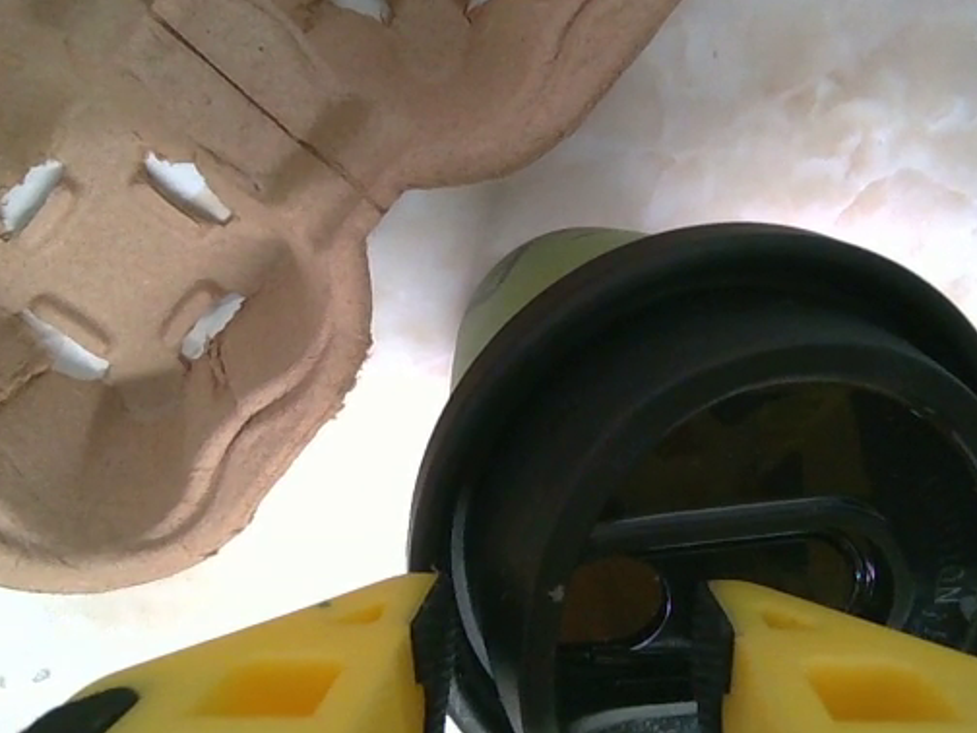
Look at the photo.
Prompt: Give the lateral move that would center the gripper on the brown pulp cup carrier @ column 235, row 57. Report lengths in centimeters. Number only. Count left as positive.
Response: 6

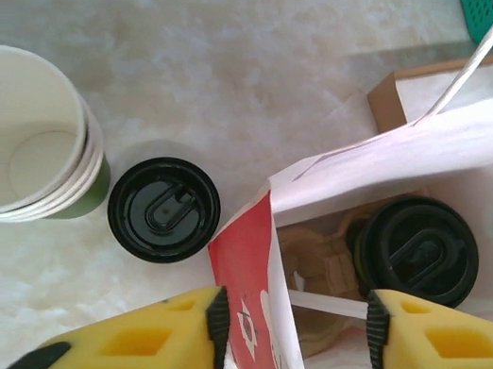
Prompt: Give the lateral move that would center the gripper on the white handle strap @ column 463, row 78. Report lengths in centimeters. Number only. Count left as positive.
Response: -5

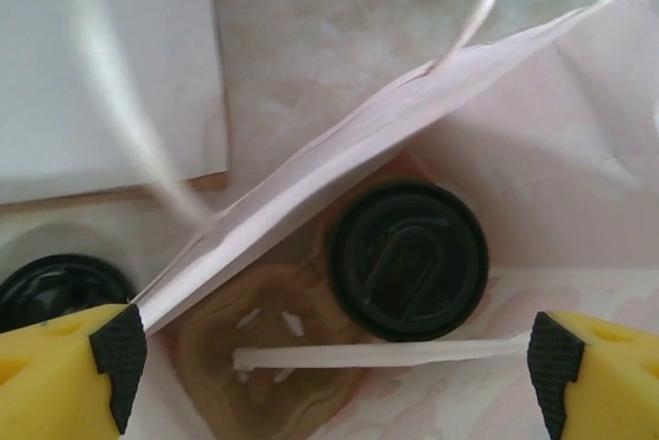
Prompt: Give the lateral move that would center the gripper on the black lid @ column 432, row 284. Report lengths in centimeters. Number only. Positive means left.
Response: -5

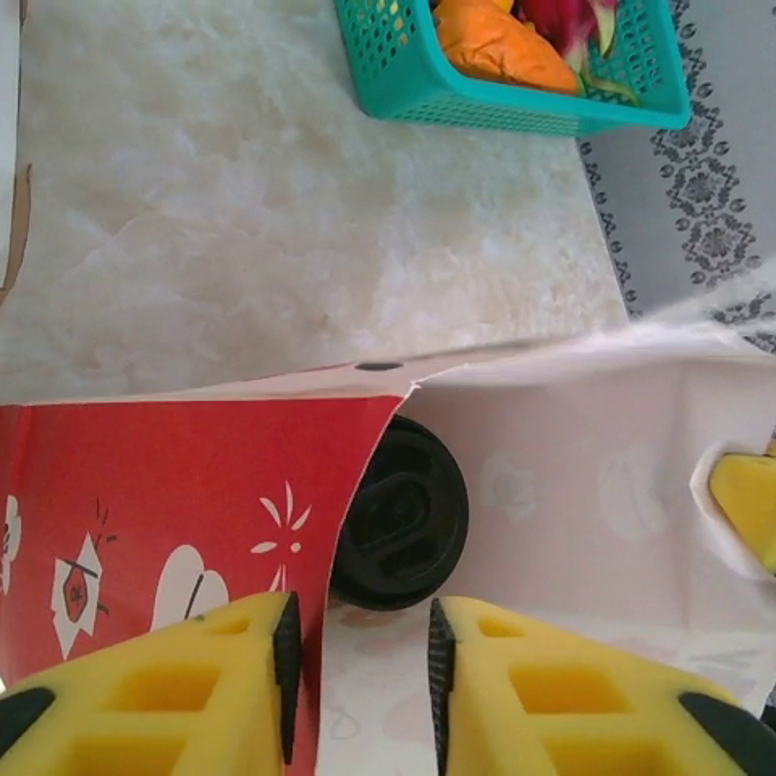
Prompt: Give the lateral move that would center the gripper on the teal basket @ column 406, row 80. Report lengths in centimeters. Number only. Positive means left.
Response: -3

